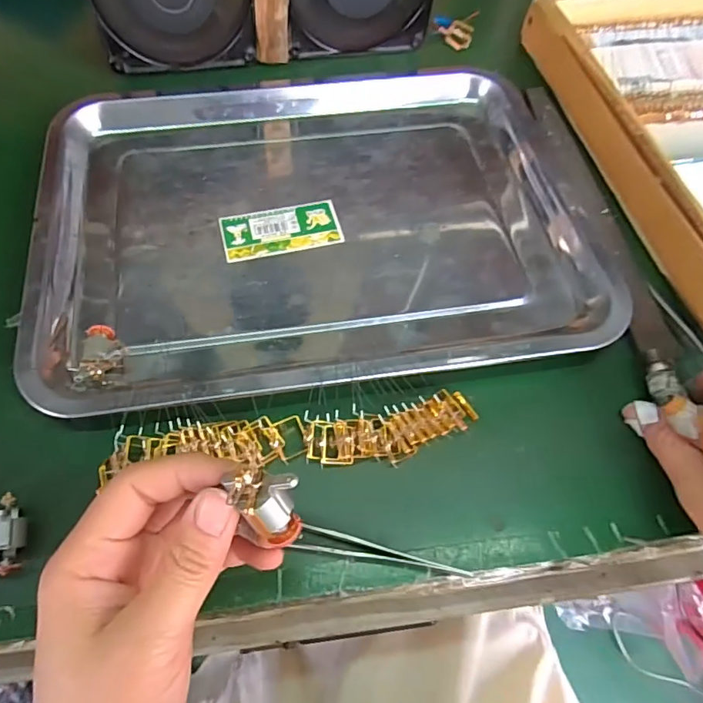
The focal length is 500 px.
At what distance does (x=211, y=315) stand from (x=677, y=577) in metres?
0.307

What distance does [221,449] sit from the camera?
0.250m

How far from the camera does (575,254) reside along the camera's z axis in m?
0.333

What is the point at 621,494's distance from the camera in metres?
0.271

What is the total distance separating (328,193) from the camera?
0.360m

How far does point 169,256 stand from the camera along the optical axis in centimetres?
32.3

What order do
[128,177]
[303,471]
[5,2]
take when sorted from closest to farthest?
[303,471] < [128,177] < [5,2]

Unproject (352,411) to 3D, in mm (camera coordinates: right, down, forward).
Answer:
(0, 31, 263)

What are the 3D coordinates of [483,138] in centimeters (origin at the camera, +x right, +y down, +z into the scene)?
(10.0, -16.4, 40.0)

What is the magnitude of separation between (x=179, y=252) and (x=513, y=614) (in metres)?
0.366

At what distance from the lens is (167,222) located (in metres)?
0.337

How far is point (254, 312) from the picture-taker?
0.306 metres

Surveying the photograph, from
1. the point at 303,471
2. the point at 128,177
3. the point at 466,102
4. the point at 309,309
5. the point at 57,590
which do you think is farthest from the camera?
the point at 466,102

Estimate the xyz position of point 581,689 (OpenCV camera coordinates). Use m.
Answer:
(0.408, 0.606, 0.930)

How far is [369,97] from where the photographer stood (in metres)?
0.404

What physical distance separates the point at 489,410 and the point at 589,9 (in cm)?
36.9

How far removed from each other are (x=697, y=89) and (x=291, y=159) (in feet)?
1.036

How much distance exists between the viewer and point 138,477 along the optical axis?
17.2cm

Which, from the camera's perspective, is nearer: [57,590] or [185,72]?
[57,590]

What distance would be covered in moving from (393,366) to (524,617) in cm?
25.9

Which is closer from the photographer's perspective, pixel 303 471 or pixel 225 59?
pixel 303 471

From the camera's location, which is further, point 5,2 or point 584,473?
point 5,2

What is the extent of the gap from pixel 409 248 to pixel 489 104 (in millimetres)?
158
